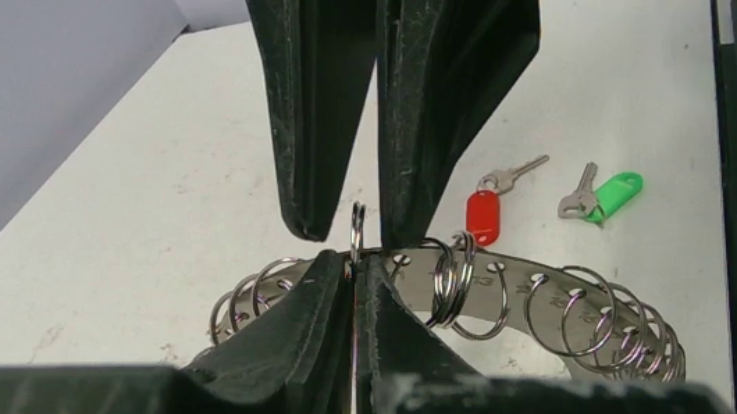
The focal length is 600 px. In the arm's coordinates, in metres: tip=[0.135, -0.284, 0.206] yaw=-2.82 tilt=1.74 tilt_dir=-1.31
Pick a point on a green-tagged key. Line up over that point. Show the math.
Green-tagged key: pixel (620, 188)
Where the gripper would land: (352, 264)
Gap right in the image: about 0.105 m
Gap up in the image: about 0.196 m
Image right, in the arm's axes = (cos(yaw), sin(yaw)) = (cos(-2.82), sin(-2.82)) = (-0.949, -0.316)
Image up, in the arm's axes = (-sin(yaw), cos(yaw)) = (0.316, -0.949)
Move = gap right * image right + gap up * image up = 0.105 * (-0.949, -0.316) + 0.196 * (0.316, -0.949) = (-0.038, -0.219) m
Target = tip + move = (0.135, -0.284) + (-0.038, -0.219) = (0.097, -0.503) m
Distance to move = sqrt((-0.038)^2 + (-0.219)^2) = 0.222 m
Already lined up (within 0.02 m)? 0.222 >= 0.02, so no
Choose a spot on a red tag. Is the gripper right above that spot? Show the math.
Red tag: pixel (486, 199)
Where the gripper would land: (352, 264)
Gap right in the image: about 0.020 m
Gap up in the image: about 0.218 m
Image right, in the arm's axes = (cos(yaw), sin(yaw)) = (cos(-2.82), sin(-2.82)) = (-0.949, -0.316)
Image up, in the arm's axes = (-sin(yaw), cos(yaw)) = (0.316, -0.949)
Move = gap right * image right + gap up * image up = 0.020 * (-0.949, -0.316) + 0.218 * (0.316, -0.949) = (0.050, -0.213) m
Target = tip + move = (0.135, -0.284) + (0.050, -0.213) = (0.185, -0.497) m
Distance to move = sqrt(0.050^2 + (-0.213)^2) = 0.219 m
Lined up (within 0.02 m)? 0.219 >= 0.02, so no
